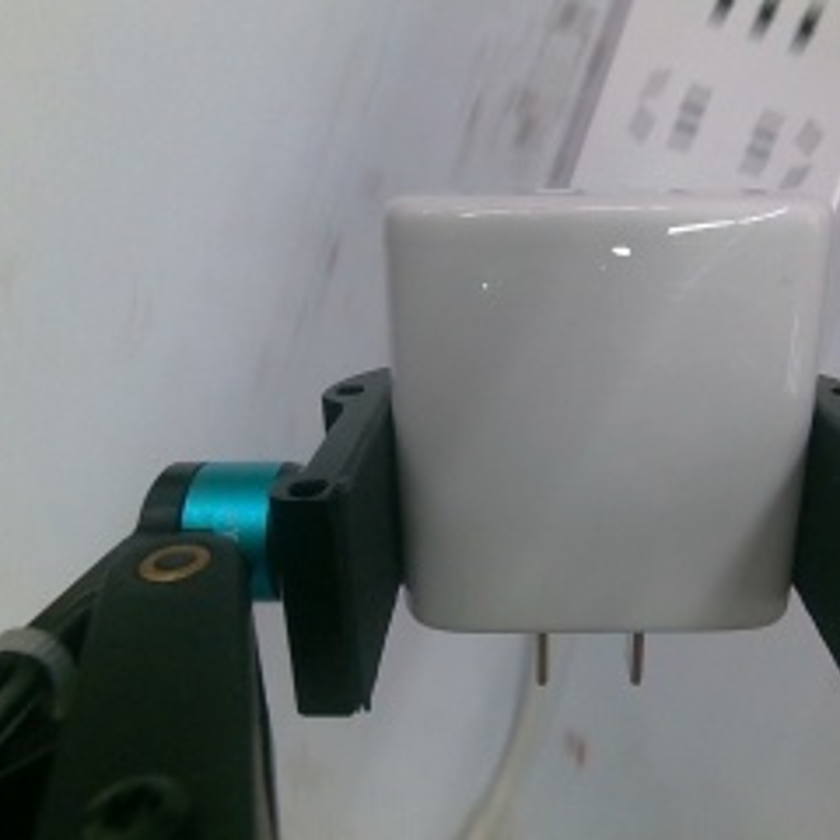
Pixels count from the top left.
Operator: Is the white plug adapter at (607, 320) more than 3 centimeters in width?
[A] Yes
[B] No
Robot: [A] Yes
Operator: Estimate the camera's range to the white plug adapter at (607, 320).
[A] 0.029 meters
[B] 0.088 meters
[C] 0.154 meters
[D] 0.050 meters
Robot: [B] 0.088 meters
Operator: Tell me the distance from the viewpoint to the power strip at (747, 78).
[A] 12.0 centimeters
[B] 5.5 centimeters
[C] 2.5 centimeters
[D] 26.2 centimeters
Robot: [D] 26.2 centimeters
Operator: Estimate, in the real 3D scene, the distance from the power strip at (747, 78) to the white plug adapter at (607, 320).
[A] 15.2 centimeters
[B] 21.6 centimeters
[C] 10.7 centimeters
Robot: [B] 21.6 centimeters
